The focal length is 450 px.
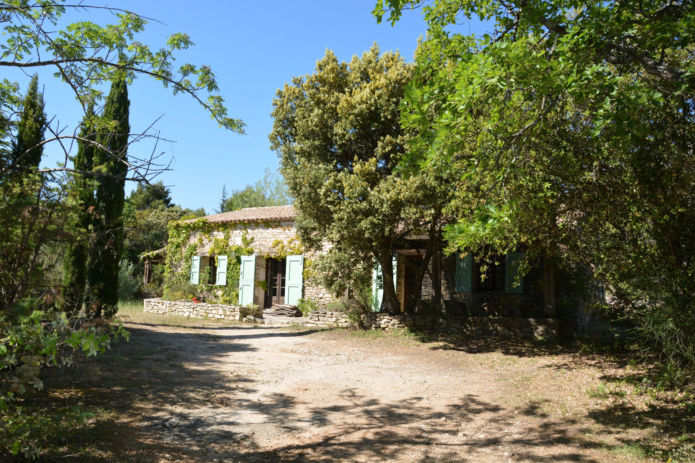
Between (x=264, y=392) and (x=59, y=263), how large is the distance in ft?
13.5

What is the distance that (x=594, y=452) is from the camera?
4.40 m

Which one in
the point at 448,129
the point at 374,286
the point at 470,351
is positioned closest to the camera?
the point at 448,129

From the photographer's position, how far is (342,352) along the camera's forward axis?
9.61 m

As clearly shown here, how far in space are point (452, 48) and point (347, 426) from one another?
4816 millimetres

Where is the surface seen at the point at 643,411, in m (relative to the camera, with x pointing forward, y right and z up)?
(5.53, 3.63, -2.22)

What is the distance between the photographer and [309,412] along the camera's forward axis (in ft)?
18.5

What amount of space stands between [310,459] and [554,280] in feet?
29.2

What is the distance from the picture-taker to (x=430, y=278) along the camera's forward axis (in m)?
13.9

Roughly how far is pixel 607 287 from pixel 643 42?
4.56 m

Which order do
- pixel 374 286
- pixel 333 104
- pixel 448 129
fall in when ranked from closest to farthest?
pixel 448 129 → pixel 333 104 → pixel 374 286

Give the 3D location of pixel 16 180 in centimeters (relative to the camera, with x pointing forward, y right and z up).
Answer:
(498, -367, 56)

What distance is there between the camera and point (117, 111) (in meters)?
11.0

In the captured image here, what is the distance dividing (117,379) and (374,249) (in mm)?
6285

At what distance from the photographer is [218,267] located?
17.0 m

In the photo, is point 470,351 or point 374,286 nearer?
point 470,351

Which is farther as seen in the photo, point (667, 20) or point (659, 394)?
point (659, 394)

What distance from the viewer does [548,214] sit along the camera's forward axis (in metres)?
7.13

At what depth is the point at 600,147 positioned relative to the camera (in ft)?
20.7

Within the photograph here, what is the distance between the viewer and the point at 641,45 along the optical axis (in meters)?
4.50

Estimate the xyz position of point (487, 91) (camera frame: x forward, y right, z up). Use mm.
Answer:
(3997, 1247, 1250)

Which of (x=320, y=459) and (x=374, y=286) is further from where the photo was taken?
(x=374, y=286)

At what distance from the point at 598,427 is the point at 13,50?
25.3ft
